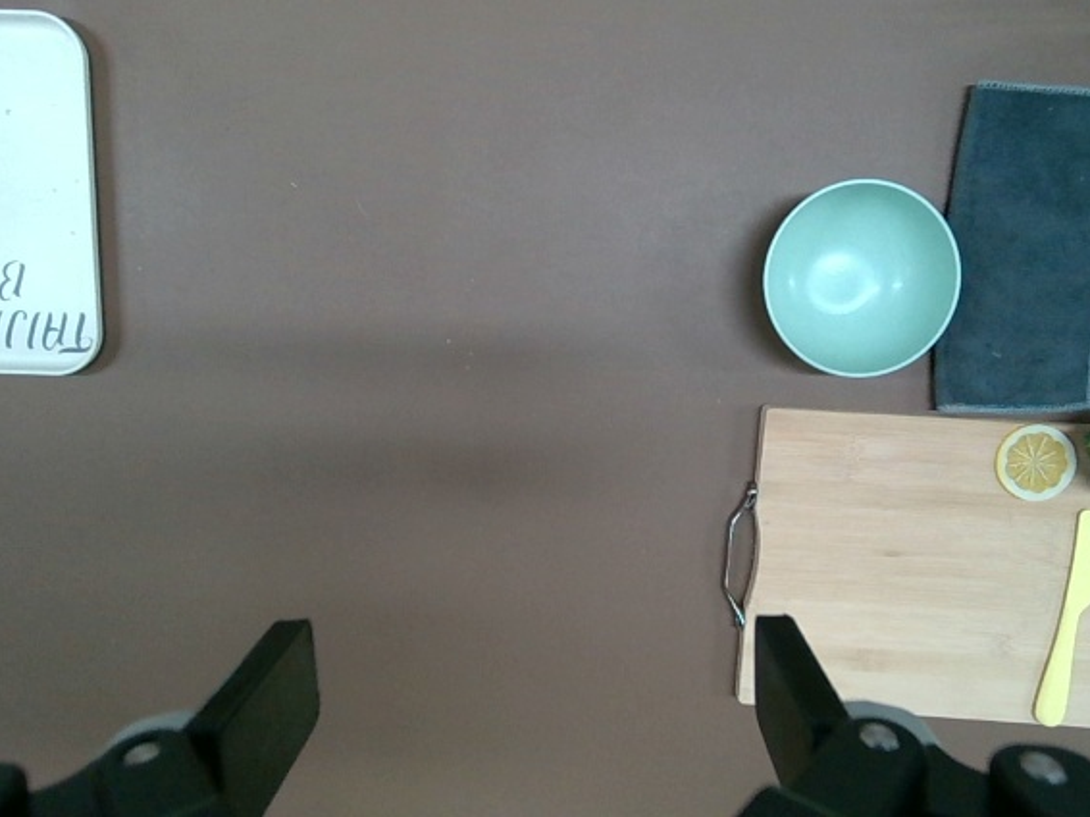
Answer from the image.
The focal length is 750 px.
Query: Suppose the photo fades out column by column, beginning on the right. Is the dark grey cloth located at <1040, 151> gone before the middle of the picture?
Result: yes
Query: Would a small pan to the right move the dark grey cloth located at <1040, 151> closer to the edge of the picture?
Result: no
